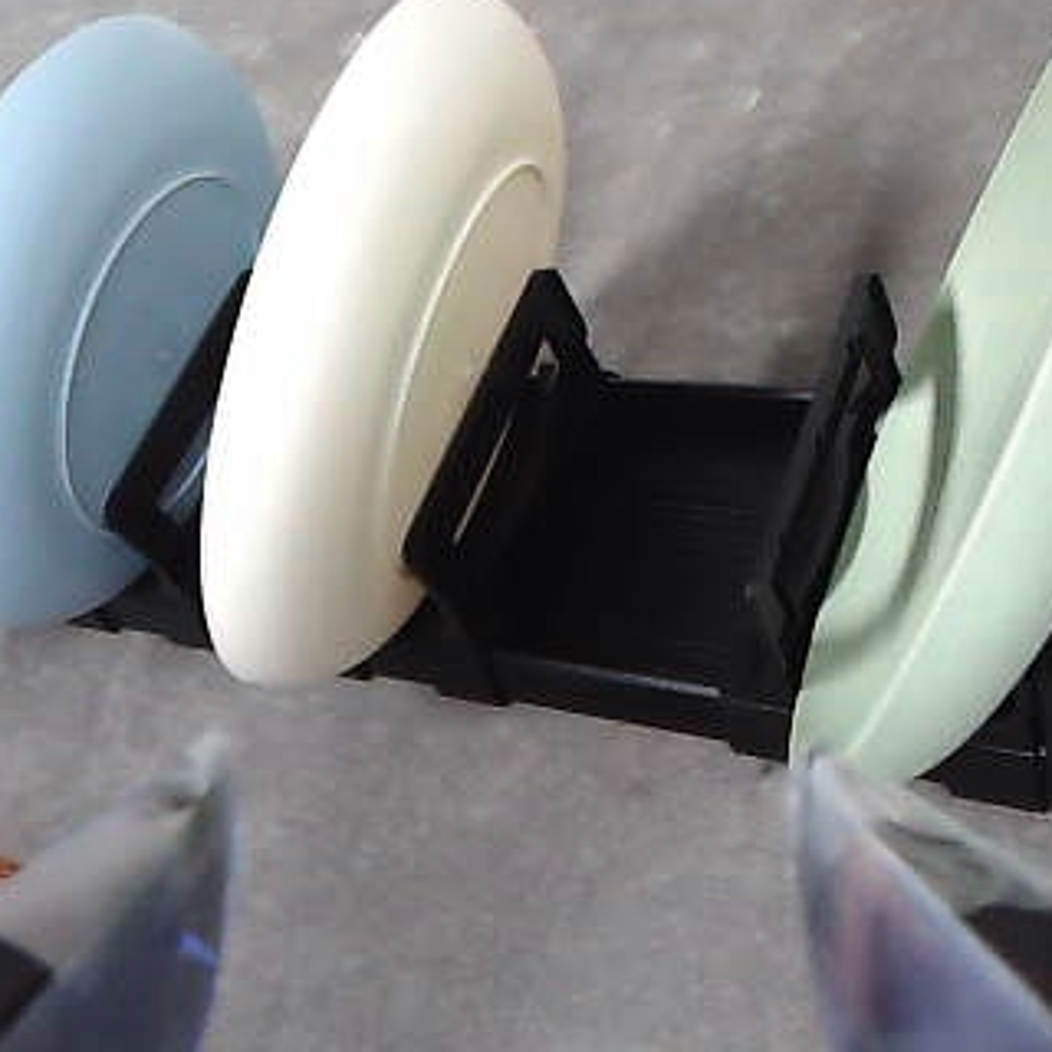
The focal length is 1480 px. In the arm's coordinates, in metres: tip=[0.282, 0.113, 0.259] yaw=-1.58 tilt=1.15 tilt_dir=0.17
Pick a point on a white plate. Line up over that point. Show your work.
White plate: pixel (415, 212)
Going straight down, the gripper lands: below the image
Offset right in the image ≈ -0.053 m
Offset up in the image ≈ 0.201 m
Image right, in the arm's axes = (cos(yaw), sin(yaw)) = (cos(-1.58), sin(-1.58)) = (-0.009, -1.000)
Image up, in the arm's axes = (-sin(yaw), cos(yaw)) = (1.000, -0.009)
Move = offset right × image right + offset up × image up = -0.053 × (-0.009, -1.000) + 0.201 × (1.000, -0.009) = (0.201, 0.051) m
Target = tip + move = (0.282, 0.113) + (0.201, 0.051) = (0.483, 0.164) m
Length of the move = √(0.201² + 0.051²) = 0.207 m
Lined up before moving (within 0.02 m)? 0.207 ≥ 0.02, so no
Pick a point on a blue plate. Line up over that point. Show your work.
Blue plate: pixel (103, 208)
Going straight down, the gripper lands: below the image
Offset right in the image ≈ -0.164 m
Offset up in the image ≈ 0.281 m
Image right, in the arm's axes = (cos(yaw), sin(yaw)) = (cos(-1.58), sin(-1.58)) = (-0.009, -1.000)
Image up, in the arm's axes = (-sin(yaw), cos(yaw)) = (1.000, -0.009)
Move = offset right × image right + offset up × image up = -0.164 × (-0.009, -1.000) + 0.281 × (1.000, -0.009) = (0.282, 0.161) m
Target = tip + move = (0.282, 0.113) + (0.282, 0.161) = (0.564, 0.274) m
Length of the move = √(0.282² + 0.161²) = 0.325 m
Lined up before moving (within 0.02 m)? 0.325 ≥ 0.02, so no
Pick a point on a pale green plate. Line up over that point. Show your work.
Pale green plate: pixel (1043, 366)
Going straight down, the gripper lands: below the image
Offset right in the image ≈ 0.061 m
Offset up in the image ≈ 0.105 m
Image right, in the arm's axes = (cos(yaw), sin(yaw)) = (cos(-1.58), sin(-1.58)) = (-0.009, -1.000)
Image up, in the arm's axes = (-sin(yaw), cos(yaw)) = (1.000, -0.009)
Move = offset right × image right + offset up × image up = 0.061 × (-0.009, -1.000) + 0.105 × (1.000, -0.009) = (0.104, -0.062) m
Target = tip + move = (0.282, 0.113) + (0.104, -0.062) = (0.386, 0.051) m
Length of the move = √(0.104² + (-0.062)²) = 0.121 m
Lined up before moving (within 0.02 m)? 0.121 ≥ 0.02, so no
